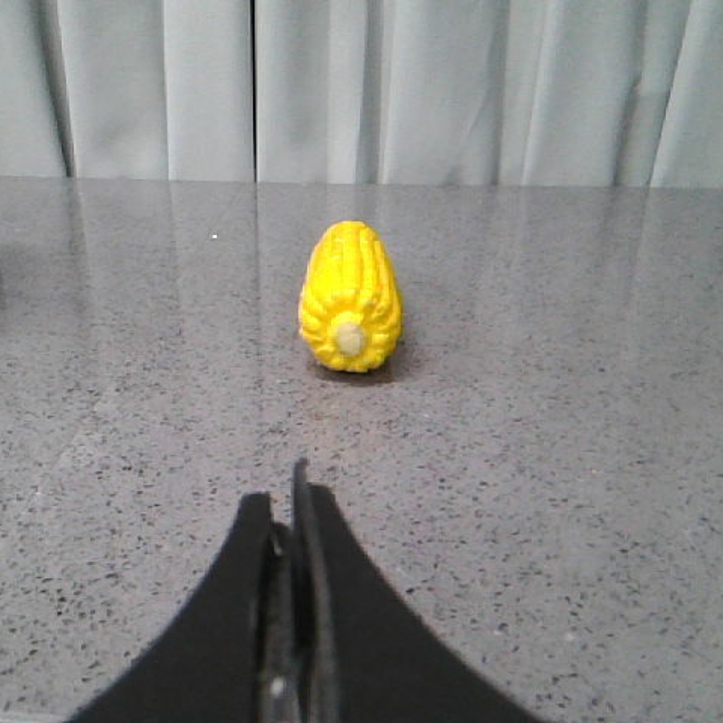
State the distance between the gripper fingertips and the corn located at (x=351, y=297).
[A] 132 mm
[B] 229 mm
B
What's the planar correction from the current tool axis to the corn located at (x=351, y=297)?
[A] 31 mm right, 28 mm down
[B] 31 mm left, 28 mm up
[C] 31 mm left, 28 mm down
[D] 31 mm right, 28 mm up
A
